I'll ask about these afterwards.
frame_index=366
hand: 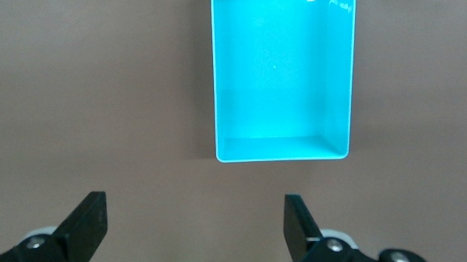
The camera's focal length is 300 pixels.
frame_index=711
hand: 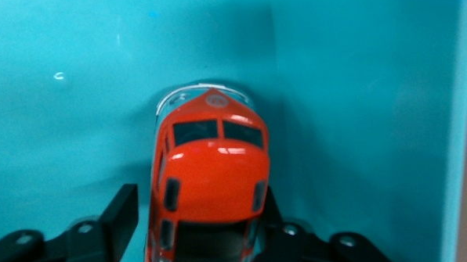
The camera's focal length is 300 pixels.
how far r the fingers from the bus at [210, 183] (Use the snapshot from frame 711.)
0.062 m.

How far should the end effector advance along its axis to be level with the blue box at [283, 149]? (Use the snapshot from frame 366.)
0.407 m.

